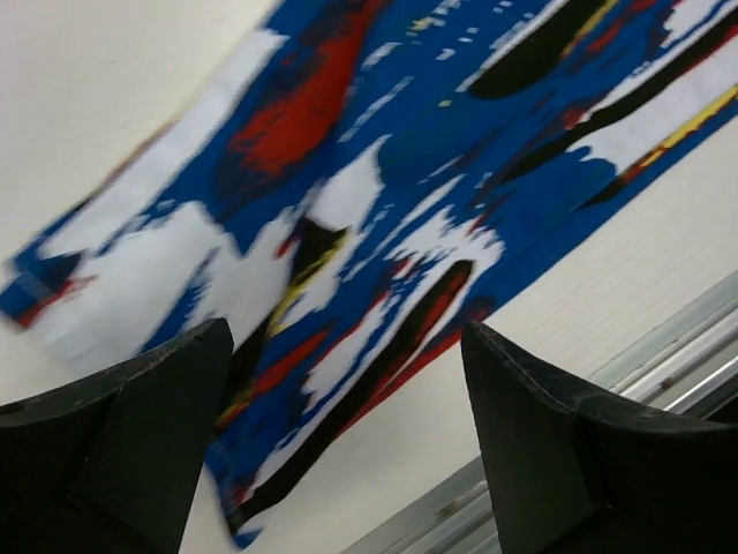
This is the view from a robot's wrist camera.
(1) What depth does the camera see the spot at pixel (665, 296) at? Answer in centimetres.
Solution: 23.2
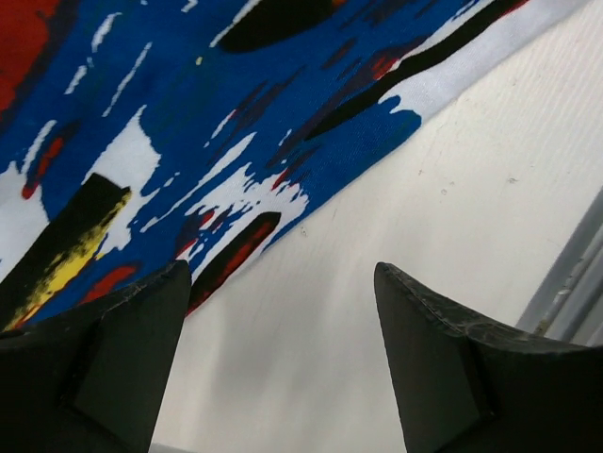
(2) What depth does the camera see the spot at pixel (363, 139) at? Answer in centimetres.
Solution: 16.7
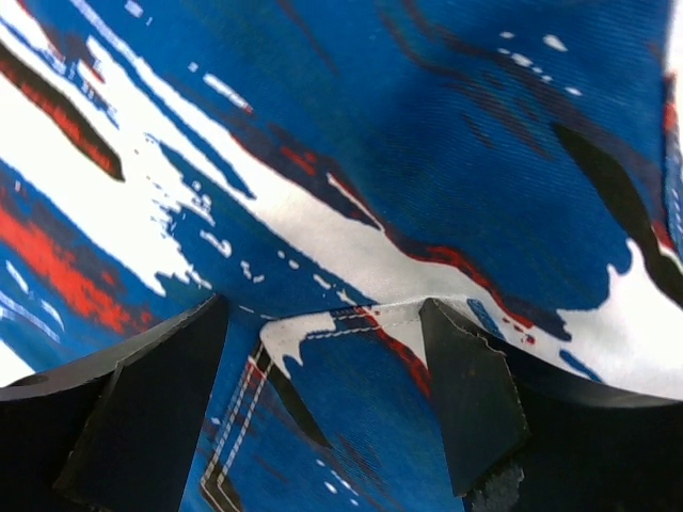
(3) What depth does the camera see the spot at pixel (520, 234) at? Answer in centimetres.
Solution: 11.6
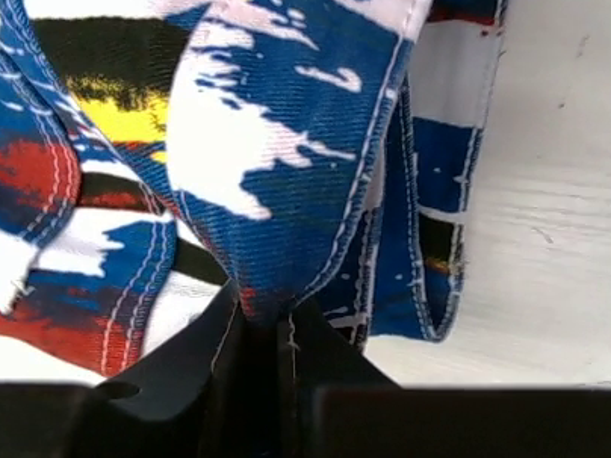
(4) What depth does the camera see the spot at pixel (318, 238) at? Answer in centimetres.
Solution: 10.4
